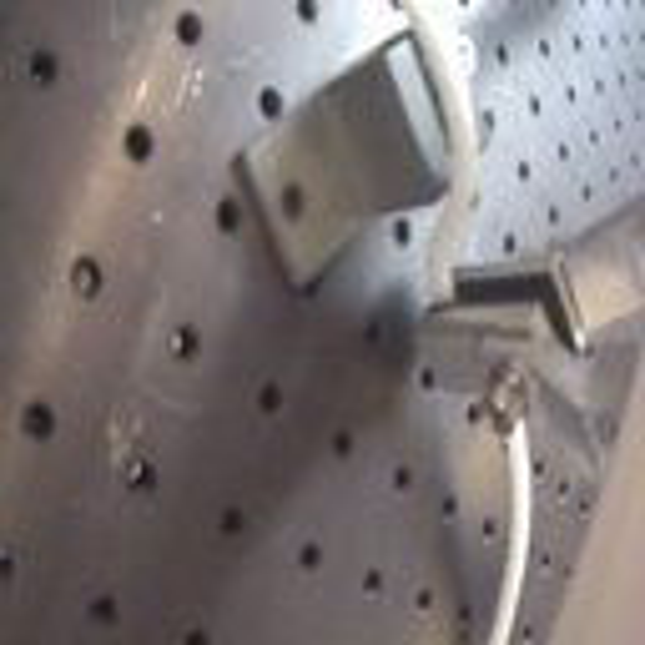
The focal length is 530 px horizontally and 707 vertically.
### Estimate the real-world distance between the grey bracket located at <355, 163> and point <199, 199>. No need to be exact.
Roughly 44 millimeters.

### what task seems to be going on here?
it's not clear, but it may involve the cable and the metal pieces on the perforated surface.

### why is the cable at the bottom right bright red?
it isn't red, the cable there is white.

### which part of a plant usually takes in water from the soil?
the roots

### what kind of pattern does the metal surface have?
it has rows of small round holes spread across it.

